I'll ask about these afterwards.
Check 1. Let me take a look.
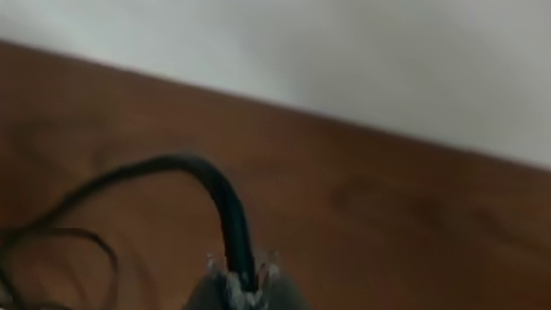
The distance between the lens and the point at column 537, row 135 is 24.1 inches.
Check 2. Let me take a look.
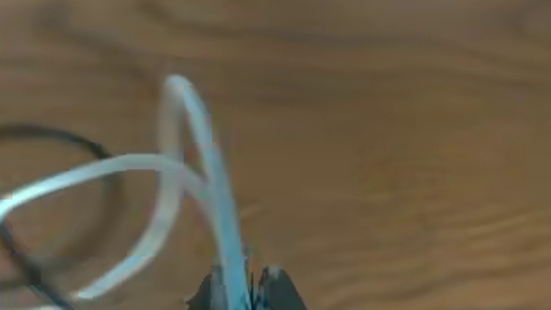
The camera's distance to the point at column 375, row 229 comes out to 17.7 inches.
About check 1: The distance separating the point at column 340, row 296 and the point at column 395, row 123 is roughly 7.7 inches.
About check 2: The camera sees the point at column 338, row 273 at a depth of 17.1 inches.
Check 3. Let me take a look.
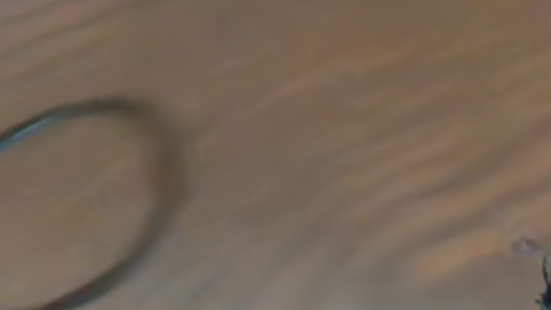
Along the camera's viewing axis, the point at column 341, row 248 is 12.2 inches out.
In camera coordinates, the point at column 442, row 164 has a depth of 12.0 inches.
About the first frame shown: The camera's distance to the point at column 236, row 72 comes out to 23.8 inches.
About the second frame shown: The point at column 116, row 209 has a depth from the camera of 15.7 inches.
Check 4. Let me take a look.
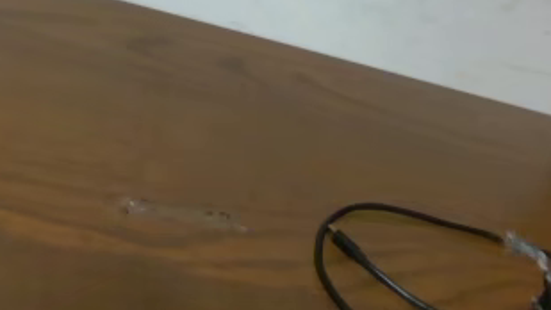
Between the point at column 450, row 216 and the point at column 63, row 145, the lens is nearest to the point at column 63, row 145.
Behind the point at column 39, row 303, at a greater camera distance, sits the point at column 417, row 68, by 15.7 inches.
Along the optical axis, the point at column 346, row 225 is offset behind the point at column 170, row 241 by 2.9 inches.
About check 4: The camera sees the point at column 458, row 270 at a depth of 16.4 inches.
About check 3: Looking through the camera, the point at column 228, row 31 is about 12.3 inches away.
